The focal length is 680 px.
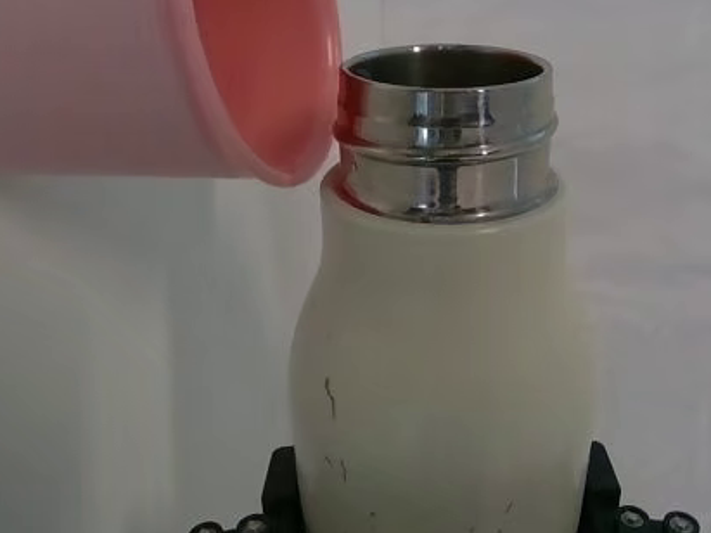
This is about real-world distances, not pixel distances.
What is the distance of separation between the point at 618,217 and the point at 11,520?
35.4 centimetres

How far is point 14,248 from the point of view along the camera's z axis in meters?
0.179

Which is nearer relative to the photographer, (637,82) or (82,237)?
(82,237)

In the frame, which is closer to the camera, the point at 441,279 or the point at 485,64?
the point at 441,279

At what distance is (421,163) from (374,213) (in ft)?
0.041

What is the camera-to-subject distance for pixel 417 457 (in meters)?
0.126

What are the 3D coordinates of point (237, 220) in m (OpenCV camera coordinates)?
(-0.047, -0.019, 0.283)

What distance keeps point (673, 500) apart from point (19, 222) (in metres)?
0.383

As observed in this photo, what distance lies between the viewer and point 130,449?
0.710 ft

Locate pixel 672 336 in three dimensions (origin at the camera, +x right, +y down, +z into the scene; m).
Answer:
(0.192, 0.043, 0.398)

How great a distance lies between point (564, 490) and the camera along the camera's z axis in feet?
0.456

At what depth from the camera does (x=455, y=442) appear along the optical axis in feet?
0.406

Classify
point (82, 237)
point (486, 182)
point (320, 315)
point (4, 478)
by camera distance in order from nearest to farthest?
point (486, 182), point (320, 315), point (4, 478), point (82, 237)

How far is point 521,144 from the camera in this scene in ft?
0.364

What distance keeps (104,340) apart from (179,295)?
40 mm

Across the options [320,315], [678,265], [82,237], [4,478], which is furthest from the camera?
[678,265]

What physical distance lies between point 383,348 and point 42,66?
0.254 feet

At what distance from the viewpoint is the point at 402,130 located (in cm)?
11.0

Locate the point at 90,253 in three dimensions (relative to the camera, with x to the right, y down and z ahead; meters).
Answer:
(-0.077, -0.004, 0.205)

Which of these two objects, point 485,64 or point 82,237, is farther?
point 82,237

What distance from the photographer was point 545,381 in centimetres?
12.4

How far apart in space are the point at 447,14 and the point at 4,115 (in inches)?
14.73

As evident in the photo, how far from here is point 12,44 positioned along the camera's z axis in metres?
0.123
